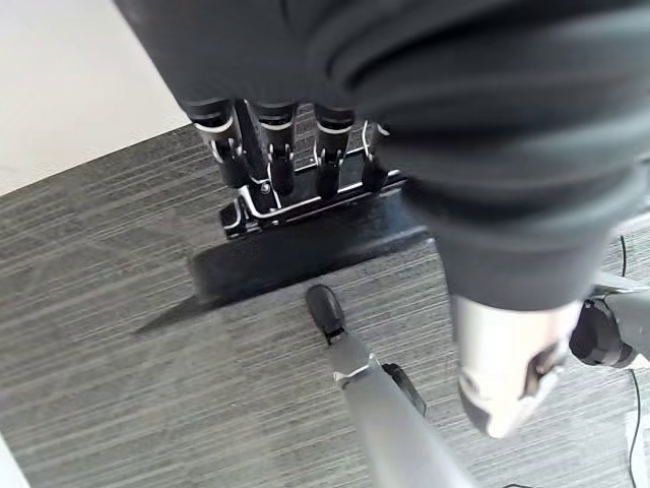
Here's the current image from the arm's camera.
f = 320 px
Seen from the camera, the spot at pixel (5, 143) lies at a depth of 20 in.
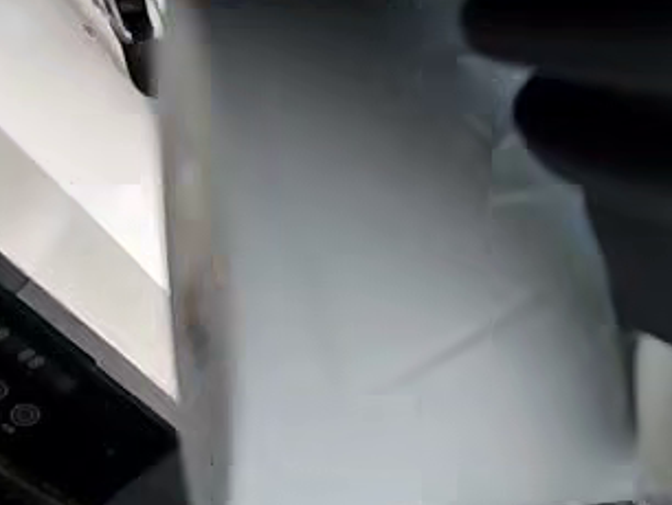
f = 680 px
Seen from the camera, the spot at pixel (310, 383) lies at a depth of 3 in.
